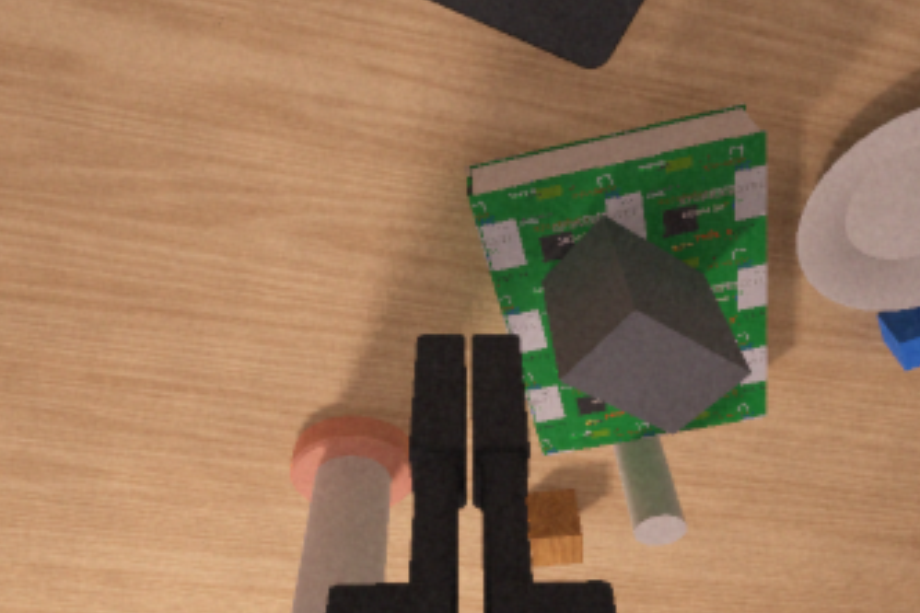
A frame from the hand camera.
The cube at <915, 335> lies ahead of the gripper tips, along the gripper axis, by 20cm.
Centering the tool tip on the book at <658, 200> calls for a sideways translation of 10cm to the right.
From the viewpoint of this photo, the cylinder at <650, 492> is 44cm away.
The arm's lateral step to align the jaws with the cube at <915, 335> is 27cm to the right.
